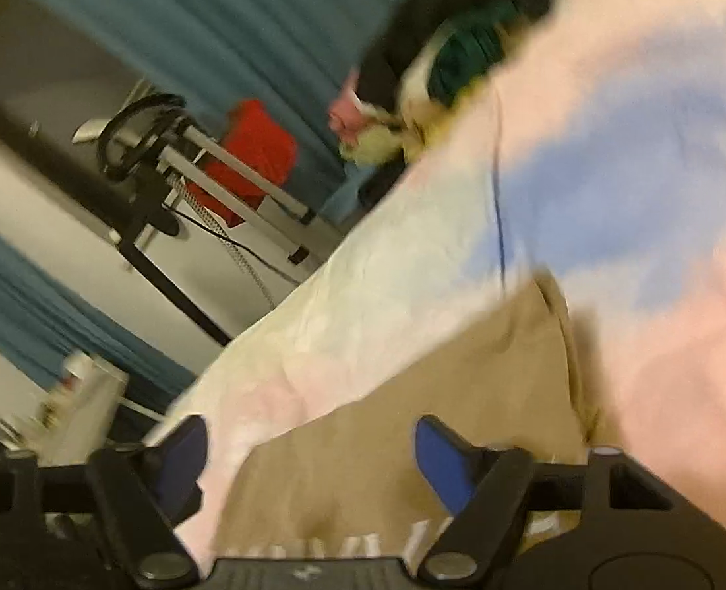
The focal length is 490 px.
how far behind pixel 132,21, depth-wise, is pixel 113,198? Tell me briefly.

The gap is 49cm.

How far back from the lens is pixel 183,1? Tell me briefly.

It's roughly 123cm from the lens.

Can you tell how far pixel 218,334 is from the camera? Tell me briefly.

It's roughly 122cm from the lens.

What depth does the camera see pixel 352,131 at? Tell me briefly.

The depth is 127cm.

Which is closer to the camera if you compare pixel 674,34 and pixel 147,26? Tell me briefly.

Pixel 674,34 is closest.

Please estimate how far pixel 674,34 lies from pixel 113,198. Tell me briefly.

approx 187cm

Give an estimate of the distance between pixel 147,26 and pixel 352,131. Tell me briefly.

Approximately 73cm.

